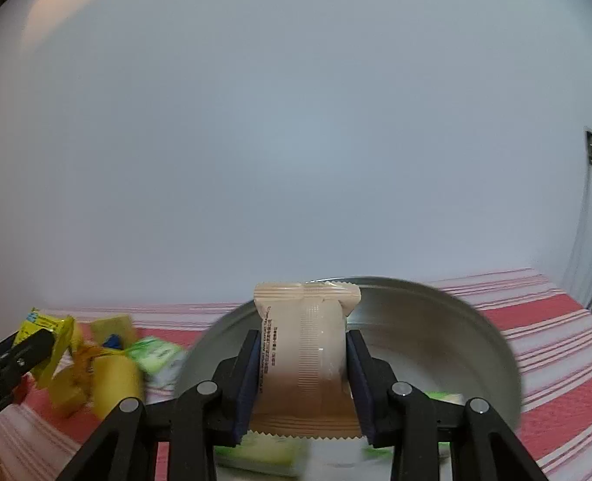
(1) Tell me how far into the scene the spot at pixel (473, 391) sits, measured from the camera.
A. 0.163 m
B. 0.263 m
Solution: A. 0.163 m
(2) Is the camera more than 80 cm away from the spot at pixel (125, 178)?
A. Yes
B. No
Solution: B. No
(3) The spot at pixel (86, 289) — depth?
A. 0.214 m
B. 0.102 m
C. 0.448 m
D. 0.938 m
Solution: C. 0.448 m
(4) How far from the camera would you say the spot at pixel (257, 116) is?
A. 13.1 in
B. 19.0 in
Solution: A. 13.1 in
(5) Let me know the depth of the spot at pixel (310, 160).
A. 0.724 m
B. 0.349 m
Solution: B. 0.349 m
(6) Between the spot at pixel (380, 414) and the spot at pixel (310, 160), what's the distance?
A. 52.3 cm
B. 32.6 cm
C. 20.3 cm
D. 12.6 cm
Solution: B. 32.6 cm
